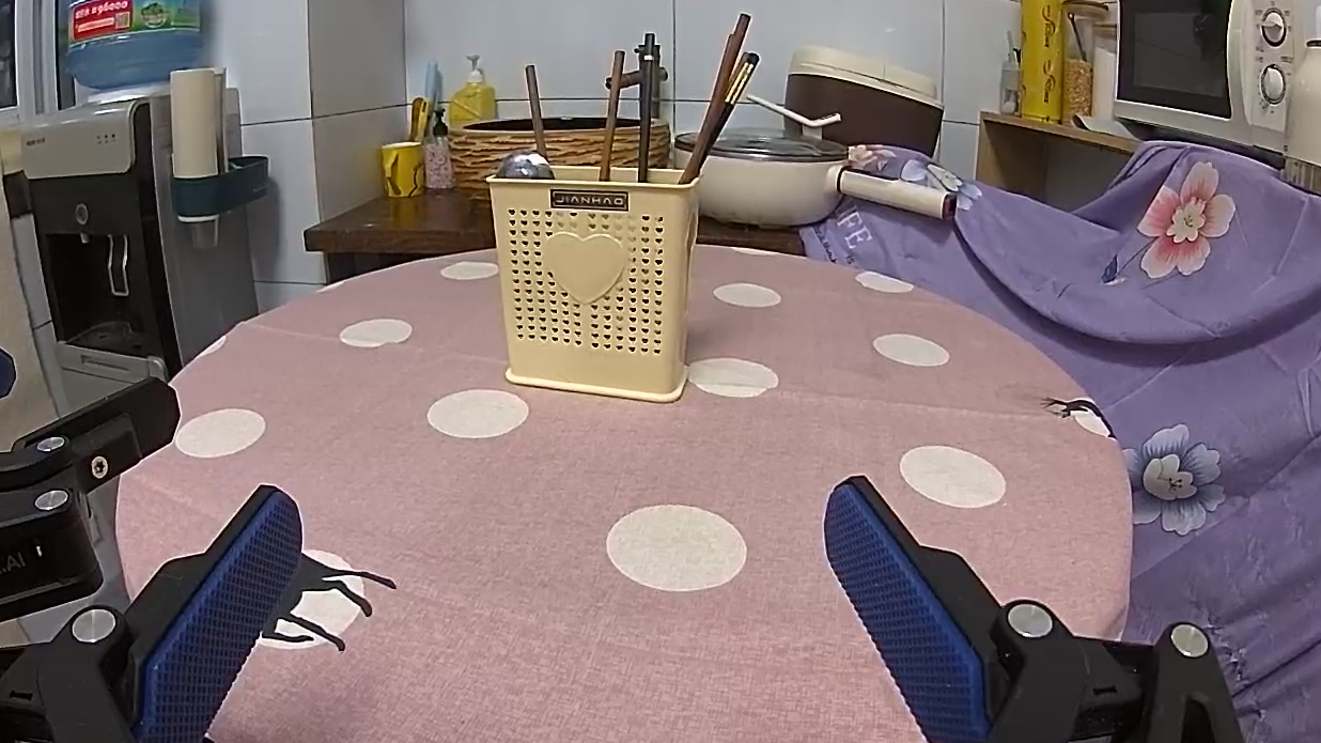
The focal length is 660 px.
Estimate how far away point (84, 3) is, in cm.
76.9
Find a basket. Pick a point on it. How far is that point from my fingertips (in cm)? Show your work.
Where the fingertips would meet: pixel (570, 479), depth ~ 12.9 cm
Basket: pixel (592, 257), depth ~ 44.0 cm
Ahead = object depth - fingertip depth = 44.0 - 12.9 = 31.1 cm
Right of the fingertips ~ 1.7 cm
Down from the fingertips ~ -6.4 cm
Straight-line distance = sqrt(ahead**2 + right**2 + down**2) = sqrt(31.1**2 + 1.7**2 + (-6.4)**2) = 31.8 cm
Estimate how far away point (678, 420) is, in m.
0.434
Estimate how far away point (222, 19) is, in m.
1.002
